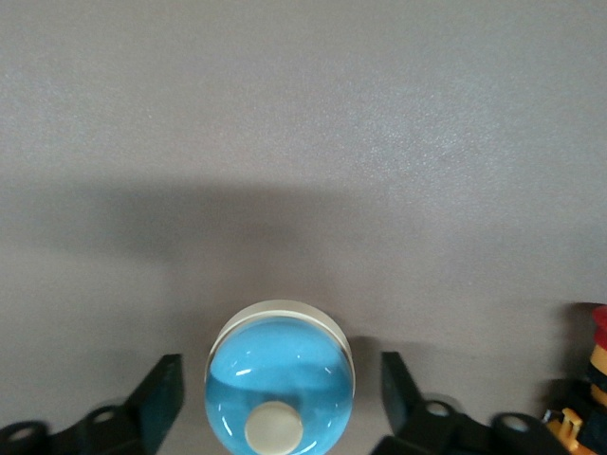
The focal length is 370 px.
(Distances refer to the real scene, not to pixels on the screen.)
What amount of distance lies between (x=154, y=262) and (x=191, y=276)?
17mm

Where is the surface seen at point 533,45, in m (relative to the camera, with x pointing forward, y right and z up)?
(0.141, 0.088, 0.072)

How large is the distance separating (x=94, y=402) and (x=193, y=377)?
4.7cm

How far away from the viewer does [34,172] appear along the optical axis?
5.94 inches

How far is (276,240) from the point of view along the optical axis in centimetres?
15.2

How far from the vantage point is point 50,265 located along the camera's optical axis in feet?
0.511

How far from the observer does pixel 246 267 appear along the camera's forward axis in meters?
0.154

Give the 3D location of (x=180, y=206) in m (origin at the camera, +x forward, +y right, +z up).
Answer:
(0.151, -0.052, 0.009)

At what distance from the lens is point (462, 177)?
0.148 m

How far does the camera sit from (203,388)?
0.161 m

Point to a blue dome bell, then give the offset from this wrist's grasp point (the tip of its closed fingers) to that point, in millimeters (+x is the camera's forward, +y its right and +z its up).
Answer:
(281, 368), offset (-38, 2, 12)

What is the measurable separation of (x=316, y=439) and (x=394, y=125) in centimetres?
12.0

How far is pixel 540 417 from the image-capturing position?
159 millimetres

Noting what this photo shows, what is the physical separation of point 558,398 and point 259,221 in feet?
0.492

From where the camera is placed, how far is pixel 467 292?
0.154 metres
